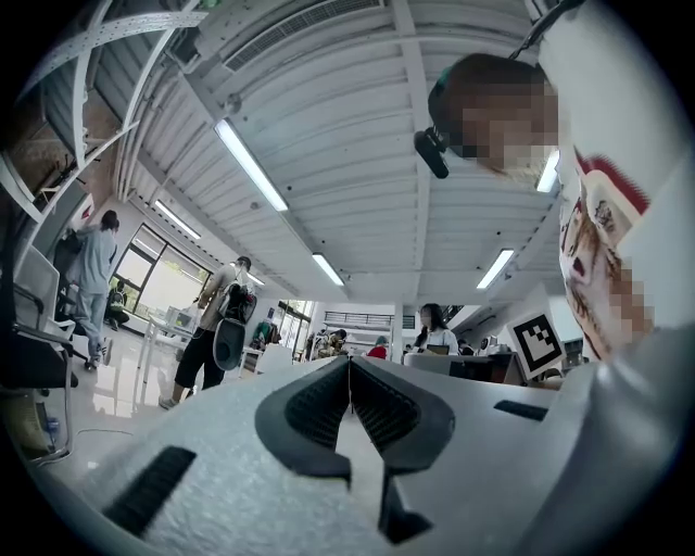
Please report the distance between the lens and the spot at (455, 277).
approx. 338.9 centimeters
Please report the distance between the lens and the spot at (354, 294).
approx. 510.1 centimeters
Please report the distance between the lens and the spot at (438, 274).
approx. 339.6 centimeters
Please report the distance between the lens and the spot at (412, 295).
approx. 443.4 centimeters
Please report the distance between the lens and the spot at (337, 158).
approx. 164.0 centimeters
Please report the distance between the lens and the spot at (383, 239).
approx. 277.3 centimeters
